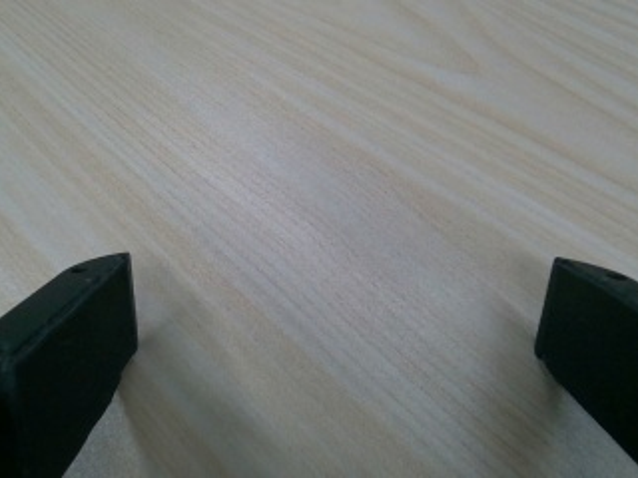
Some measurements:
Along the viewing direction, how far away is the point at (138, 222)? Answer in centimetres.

roughly 11.2 centimetres

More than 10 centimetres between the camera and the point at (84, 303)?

nope

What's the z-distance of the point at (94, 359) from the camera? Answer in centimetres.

roughly 6.4 centimetres

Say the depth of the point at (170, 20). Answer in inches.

roughly 5.8 inches

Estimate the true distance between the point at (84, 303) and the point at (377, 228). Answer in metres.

roughly 0.074 metres

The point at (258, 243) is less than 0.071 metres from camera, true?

nope

